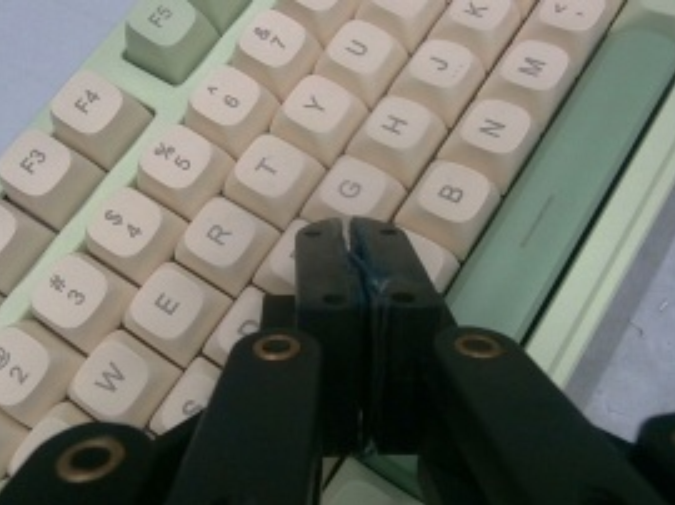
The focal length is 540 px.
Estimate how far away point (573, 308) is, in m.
0.112
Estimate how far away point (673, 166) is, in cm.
12.1
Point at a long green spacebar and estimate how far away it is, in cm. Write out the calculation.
Position in the image: (568, 186)
Edges: (533, 157), (604, 199)
Apparent size = √((604 - 533)² + (199 - 157)²) = 82 px
Real size ≈ 1.7 cm
Depth = focal length · real size / apparent size = 540 · 1.7 / 82 = 11.2 cm
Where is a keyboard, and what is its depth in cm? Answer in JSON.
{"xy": [198, 201], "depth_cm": 12.3}
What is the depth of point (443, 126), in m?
0.125
